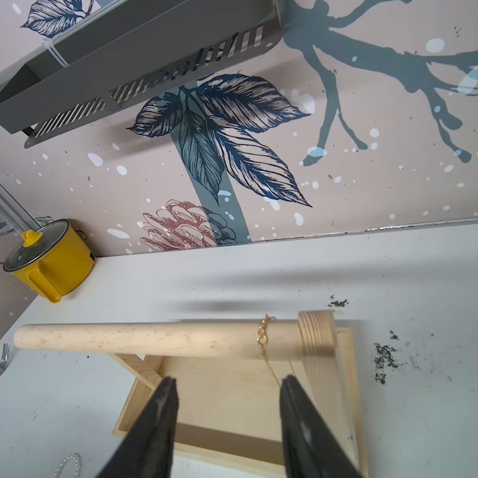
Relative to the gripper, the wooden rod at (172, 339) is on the left.
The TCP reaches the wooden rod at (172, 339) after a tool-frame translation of 0.033 metres to the left, 0.032 metres down and 0.052 metres forward.
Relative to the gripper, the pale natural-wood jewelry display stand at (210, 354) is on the left.
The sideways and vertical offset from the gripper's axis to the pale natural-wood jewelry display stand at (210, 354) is 0.011 metres to the left and 0.031 metres down.
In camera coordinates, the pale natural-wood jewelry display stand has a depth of 0.146 metres.
